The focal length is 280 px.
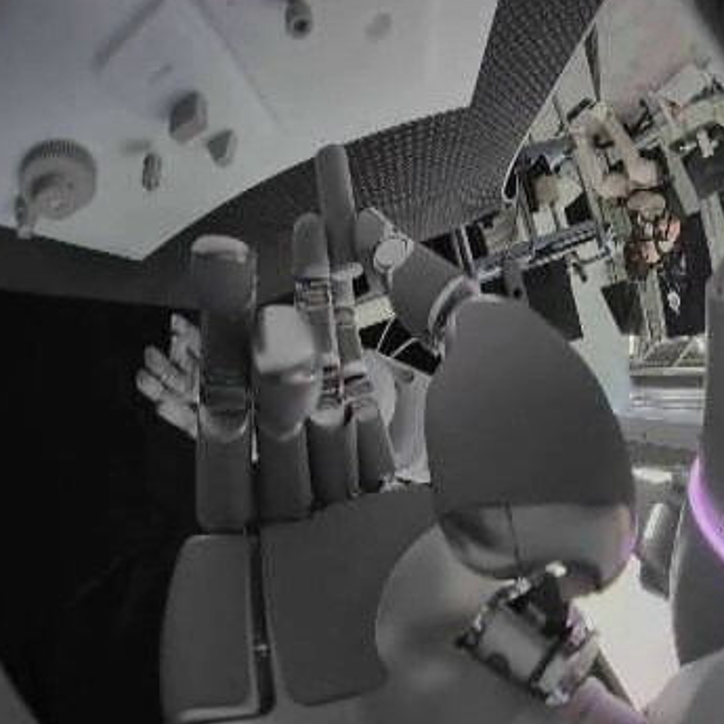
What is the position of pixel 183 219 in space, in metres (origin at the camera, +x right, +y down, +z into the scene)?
(-0.188, -0.110, 0.247)

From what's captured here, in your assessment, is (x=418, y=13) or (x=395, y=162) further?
(x=395, y=162)

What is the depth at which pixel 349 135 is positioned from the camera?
216 mm

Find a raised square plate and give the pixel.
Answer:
[307, 1]

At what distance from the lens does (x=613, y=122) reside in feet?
4.095

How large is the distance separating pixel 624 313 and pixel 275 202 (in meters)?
3.395

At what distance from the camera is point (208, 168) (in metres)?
0.197

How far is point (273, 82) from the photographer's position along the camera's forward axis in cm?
14.0

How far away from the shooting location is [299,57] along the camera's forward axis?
127 millimetres

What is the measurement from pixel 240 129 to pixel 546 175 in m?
1.364

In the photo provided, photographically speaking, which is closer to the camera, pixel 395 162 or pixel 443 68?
pixel 443 68

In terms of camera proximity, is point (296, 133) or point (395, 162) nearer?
point (296, 133)

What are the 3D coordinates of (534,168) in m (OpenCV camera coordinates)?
(0.746, -0.678, 0.963)

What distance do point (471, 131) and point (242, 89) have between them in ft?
0.765

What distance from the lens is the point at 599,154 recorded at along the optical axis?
5.257 feet

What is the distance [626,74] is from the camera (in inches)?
33.85

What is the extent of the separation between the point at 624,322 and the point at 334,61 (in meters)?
3.428

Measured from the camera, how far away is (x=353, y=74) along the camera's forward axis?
15.1cm
